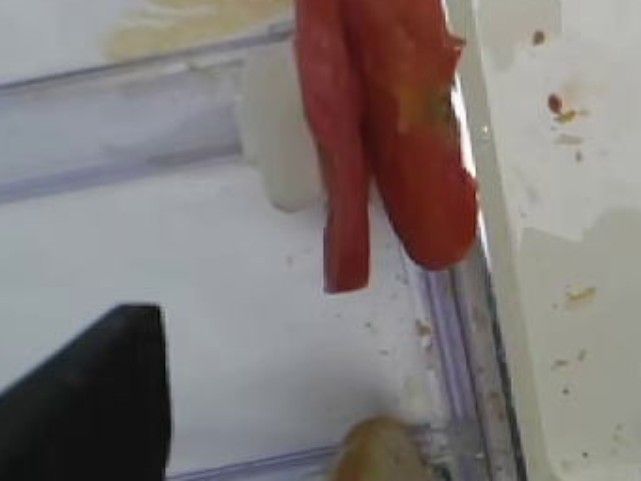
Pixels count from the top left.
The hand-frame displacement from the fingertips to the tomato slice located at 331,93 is 2cm left, 0cm up and 10cm forward.
